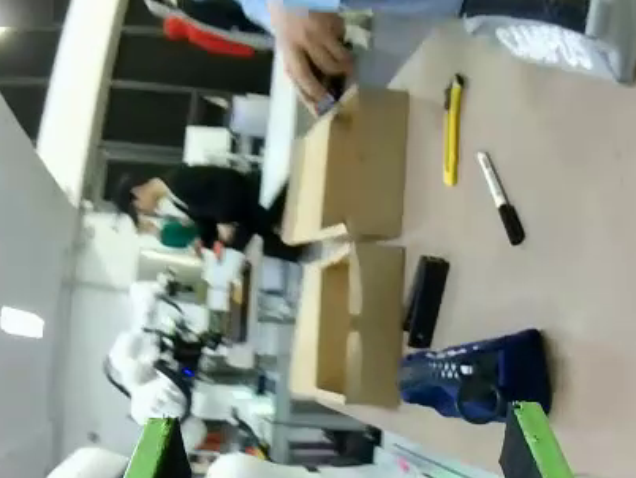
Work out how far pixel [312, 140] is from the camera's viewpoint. 46.0 inches
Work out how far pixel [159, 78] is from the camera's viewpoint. 255.0 inches
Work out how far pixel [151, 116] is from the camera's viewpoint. 256.3 inches
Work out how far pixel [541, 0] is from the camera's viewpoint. 15.5 inches
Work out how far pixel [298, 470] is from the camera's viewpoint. 41.4 inches
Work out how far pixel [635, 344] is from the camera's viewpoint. 15.1 inches
